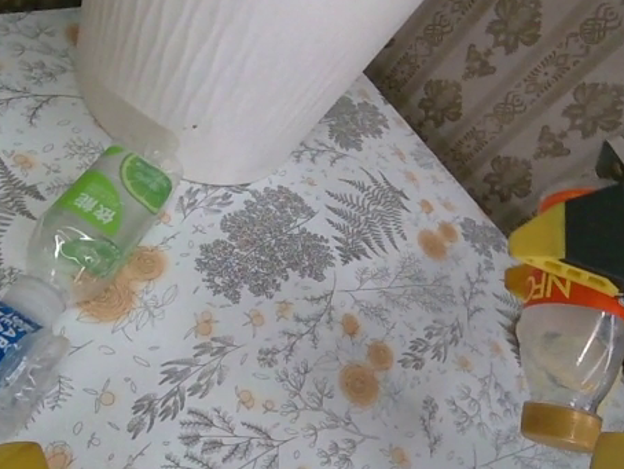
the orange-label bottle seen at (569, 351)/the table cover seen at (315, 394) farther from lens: table cover
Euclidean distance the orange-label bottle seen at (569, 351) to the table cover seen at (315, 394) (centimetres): 20.5
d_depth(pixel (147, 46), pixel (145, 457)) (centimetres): 5.1
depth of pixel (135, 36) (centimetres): 38.4
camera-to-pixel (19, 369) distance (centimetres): 27.5
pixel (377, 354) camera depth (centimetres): 48.1
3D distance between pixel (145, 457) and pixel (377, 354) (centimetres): 22.5
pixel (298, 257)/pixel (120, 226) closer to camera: pixel (120, 226)
